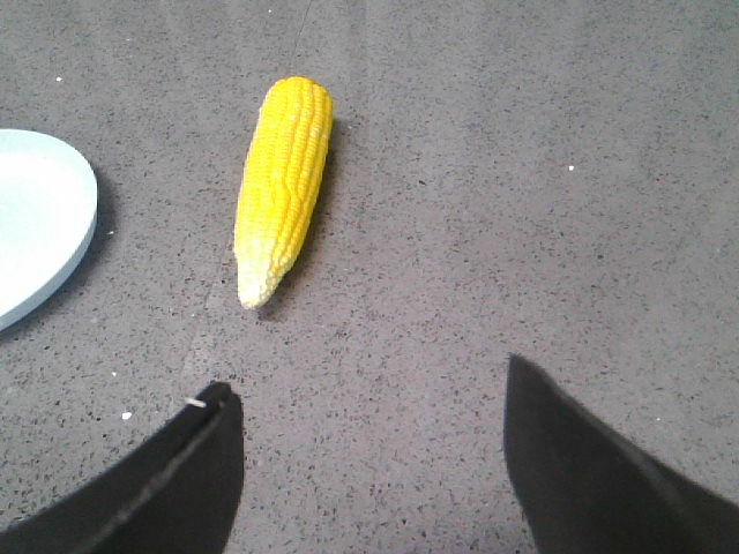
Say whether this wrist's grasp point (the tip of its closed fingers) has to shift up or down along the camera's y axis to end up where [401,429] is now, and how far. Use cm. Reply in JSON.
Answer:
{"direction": "down", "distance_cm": 5.3}

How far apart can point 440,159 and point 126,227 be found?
222 millimetres

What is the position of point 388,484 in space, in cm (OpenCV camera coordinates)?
(1.1, 10.6, 27.3)

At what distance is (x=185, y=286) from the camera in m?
0.348

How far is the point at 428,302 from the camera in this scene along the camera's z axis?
0.337m

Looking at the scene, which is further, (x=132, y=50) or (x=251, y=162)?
(x=132, y=50)

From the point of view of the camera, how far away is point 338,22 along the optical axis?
1.747 feet

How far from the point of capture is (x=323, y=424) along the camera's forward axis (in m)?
0.292

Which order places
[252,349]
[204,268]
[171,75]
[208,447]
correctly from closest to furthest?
[208,447] < [252,349] < [204,268] < [171,75]

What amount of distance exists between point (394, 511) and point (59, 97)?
0.416 m

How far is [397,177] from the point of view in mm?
404

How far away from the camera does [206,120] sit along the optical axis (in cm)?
44.6

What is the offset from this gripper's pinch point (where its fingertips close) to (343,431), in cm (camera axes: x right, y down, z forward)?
(-1.4, 5.3, 17.3)

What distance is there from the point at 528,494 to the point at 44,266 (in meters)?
0.335

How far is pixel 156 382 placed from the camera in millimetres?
309

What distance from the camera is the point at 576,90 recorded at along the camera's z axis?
0.461 meters

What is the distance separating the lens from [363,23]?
0.530 metres

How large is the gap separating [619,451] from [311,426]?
0.742 feet

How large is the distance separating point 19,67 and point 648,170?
1.697 feet

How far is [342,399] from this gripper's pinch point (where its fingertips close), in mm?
188

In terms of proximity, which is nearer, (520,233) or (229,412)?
(229,412)

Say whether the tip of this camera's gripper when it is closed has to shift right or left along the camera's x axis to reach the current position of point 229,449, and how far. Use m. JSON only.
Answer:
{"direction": "left", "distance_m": 0.028}

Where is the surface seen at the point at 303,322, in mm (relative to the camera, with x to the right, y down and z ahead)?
(-37, 34, 330)

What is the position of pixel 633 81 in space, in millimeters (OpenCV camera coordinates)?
(217, -148, 466)

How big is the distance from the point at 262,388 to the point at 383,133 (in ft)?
0.725

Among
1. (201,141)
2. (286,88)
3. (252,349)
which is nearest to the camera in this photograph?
(252,349)

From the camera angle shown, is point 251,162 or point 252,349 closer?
point 252,349
